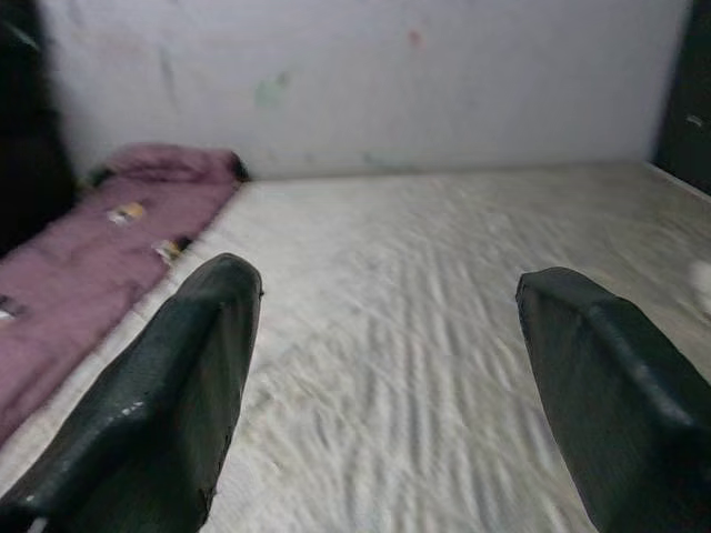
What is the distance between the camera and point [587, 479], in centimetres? 7.6 centimetres
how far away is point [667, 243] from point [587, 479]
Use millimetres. 1078 millimetres
